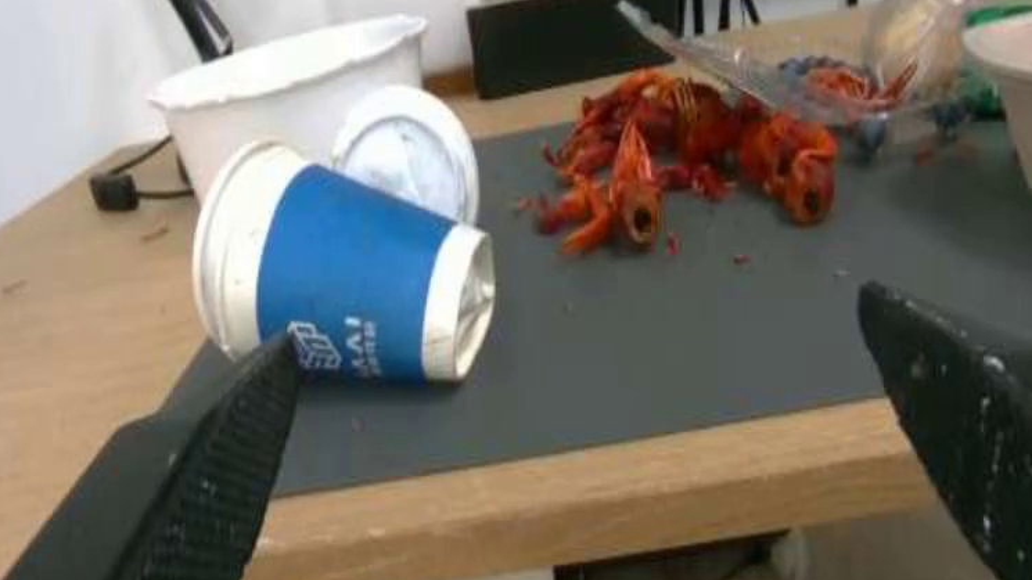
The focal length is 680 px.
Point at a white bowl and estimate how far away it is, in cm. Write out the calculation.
Pixel: (290, 90)
Endpoints: (174, 135), (420, 70)
Apparent size = √((420 − 174)² + (135 − 70)²) = 254 px
Real size ≈ 18.5 cm
Distance from the camera = focal length × real size / apparent size = 680 × 18.5 / 254 = 49.5 cm
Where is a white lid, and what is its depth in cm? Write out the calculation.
Pixel: (405, 146)
Endpoints: (347, 118), (476, 170)
Apparent size = √((476 − 347)² + (170 − 118)²) = 139 px
Real size ≈ 7.6 cm
Distance from the camera = focal length × real size / apparent size = 680 × 7.6 / 139 = 37.2 cm
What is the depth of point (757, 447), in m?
0.252
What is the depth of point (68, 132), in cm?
85.5
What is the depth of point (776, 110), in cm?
42.3
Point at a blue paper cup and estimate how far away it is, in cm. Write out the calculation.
Pixel: (377, 284)
Endpoints: (194, 239), (493, 292)
Apparent size = √((493 − 194)² + (292 − 239)²) = 304 px
Real size ≈ 14.2 cm
Distance from the camera = focal length × real size / apparent size = 680 × 14.2 / 304 = 31.8 cm
